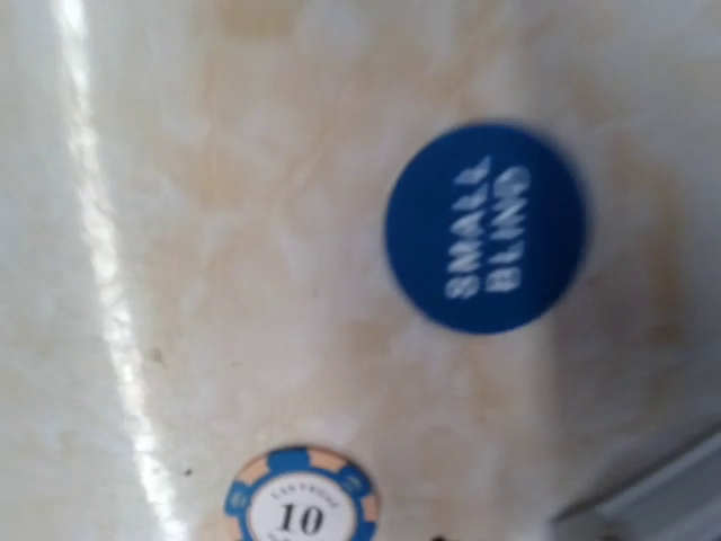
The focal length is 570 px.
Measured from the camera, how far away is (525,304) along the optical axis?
13.4 centimetres

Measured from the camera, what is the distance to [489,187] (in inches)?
5.04

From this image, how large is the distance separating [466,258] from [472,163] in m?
0.022

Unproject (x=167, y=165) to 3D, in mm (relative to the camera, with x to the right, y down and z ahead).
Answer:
(-42, -24, 125)

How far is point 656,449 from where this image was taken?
0.150 metres

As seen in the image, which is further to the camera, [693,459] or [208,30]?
[693,459]

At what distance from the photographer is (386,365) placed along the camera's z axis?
0.139m

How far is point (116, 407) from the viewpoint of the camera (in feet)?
0.448

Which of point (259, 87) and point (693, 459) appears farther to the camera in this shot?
point (693, 459)

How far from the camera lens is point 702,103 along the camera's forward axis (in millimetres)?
130

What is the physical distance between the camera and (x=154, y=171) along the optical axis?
0.411ft

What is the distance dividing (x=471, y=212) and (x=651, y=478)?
0.309 feet

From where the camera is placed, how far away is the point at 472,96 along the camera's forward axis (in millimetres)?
126

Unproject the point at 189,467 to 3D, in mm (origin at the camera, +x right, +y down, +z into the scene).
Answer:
(-43, 51, 141)

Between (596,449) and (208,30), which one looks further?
(596,449)

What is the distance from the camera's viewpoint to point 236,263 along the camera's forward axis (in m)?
0.131

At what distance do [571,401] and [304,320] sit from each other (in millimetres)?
73

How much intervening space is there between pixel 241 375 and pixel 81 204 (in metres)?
0.056

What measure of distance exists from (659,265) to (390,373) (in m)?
0.075

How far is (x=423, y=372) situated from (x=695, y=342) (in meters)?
0.077

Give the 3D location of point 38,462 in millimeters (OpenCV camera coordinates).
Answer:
(-85, 51, 138)
